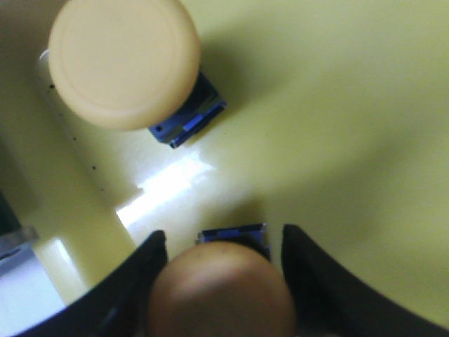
(1) Need the left-right offset of the yellow mushroom-head push button seen at (123, 59) wrt the fingertips. Give it in mm. Positive means left.
Solution: +29
(2) How far does the camera sit from the yellow mushroom-head push button seen at (123, 59) (mm)?
Solution: 93
(3) In its own camera frame, must the tool tip rise or drop to point straight at the yellow mushroom-head push button seen at (123, 59)?
Solution: up
